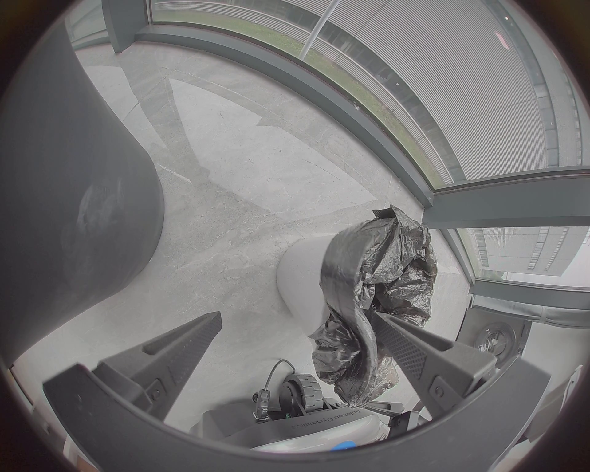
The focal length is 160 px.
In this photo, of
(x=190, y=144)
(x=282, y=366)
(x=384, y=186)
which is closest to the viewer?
(x=190, y=144)

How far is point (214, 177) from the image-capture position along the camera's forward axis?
310 mm

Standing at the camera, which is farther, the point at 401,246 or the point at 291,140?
the point at 291,140

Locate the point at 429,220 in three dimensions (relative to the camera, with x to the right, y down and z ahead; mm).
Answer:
(574, -69, 554)

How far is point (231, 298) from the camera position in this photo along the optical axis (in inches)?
12.69

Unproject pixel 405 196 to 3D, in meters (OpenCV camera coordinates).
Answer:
(0.438, -0.161, 0.542)

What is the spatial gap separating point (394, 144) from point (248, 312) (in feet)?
2.275

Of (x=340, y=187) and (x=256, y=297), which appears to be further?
(x=340, y=187)

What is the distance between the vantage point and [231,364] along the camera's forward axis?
31.4cm

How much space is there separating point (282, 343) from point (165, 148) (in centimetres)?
54.9

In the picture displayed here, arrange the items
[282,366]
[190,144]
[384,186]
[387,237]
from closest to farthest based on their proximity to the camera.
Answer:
[387,237] → [190,144] → [282,366] → [384,186]

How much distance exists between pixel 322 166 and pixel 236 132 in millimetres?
235

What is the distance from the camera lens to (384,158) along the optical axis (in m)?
0.480

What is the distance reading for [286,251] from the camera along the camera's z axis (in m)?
0.368

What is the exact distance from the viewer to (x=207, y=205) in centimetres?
30.6

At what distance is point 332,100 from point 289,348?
2.318 ft

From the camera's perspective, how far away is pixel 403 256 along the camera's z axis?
0.137 meters

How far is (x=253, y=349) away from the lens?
0.335 m

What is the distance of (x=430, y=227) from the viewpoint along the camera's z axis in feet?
1.875

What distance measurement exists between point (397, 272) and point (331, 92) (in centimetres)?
52.2

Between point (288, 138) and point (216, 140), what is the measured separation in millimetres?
178

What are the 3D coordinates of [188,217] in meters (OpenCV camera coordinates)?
(-0.223, -0.040, 0.291)

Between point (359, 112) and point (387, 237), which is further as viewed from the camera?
point (359, 112)
